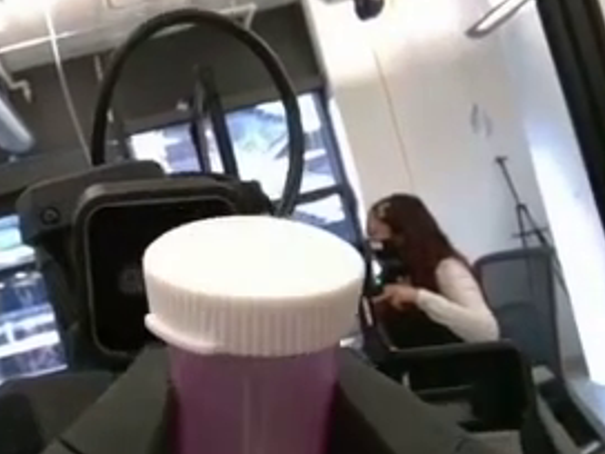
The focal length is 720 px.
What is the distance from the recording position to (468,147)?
4.904m

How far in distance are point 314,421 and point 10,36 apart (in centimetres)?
459.2

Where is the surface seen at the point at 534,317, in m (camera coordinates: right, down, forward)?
(0.868, 0.351, 2.956)

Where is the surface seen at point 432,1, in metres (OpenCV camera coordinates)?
(0.807, -1.459, 4.966)

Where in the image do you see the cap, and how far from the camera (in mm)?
(256, 288), 83 mm

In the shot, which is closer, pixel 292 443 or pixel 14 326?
pixel 292 443

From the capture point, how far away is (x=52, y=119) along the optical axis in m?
4.739

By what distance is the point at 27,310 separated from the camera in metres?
4.526

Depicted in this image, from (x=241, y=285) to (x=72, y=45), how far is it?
481.4 centimetres

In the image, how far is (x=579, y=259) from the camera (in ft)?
14.696

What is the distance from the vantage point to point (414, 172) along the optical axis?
4872 mm

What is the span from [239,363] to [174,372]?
0.035 feet

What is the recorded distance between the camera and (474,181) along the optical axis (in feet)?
16.037

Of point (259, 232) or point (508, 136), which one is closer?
point (259, 232)

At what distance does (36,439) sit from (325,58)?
16.093 feet

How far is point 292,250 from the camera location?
0.093m

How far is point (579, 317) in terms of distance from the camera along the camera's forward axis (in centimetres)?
453.2

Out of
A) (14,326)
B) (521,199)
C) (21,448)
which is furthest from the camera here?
(521,199)
